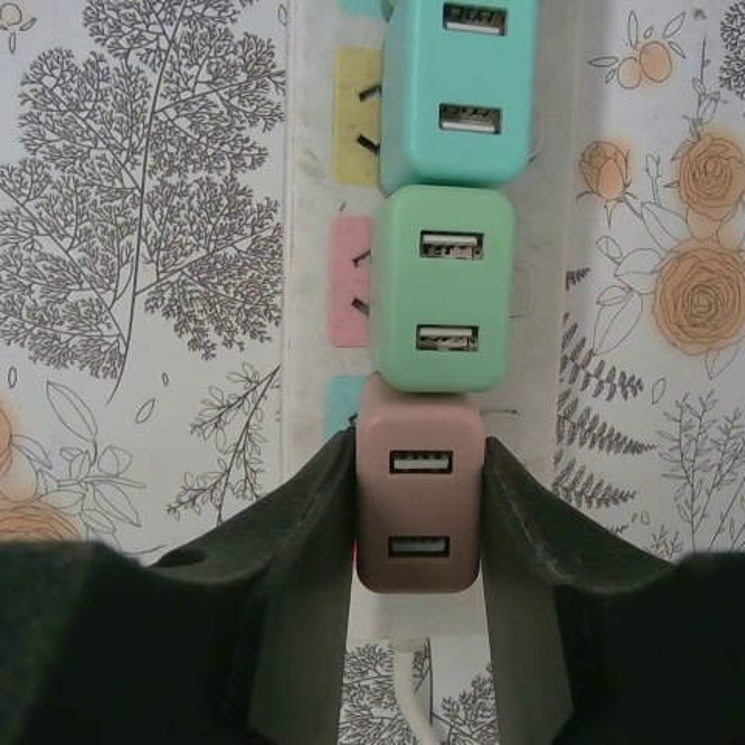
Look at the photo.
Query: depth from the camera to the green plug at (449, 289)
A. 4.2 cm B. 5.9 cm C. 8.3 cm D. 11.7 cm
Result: D
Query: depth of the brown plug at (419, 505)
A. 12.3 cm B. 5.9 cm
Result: A
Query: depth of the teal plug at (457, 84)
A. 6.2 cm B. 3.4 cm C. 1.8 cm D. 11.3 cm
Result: D
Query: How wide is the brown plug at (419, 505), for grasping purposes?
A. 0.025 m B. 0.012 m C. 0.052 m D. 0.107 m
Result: A
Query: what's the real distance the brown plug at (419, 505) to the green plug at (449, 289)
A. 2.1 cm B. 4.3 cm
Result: B
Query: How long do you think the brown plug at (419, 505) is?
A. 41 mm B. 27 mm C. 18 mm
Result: A
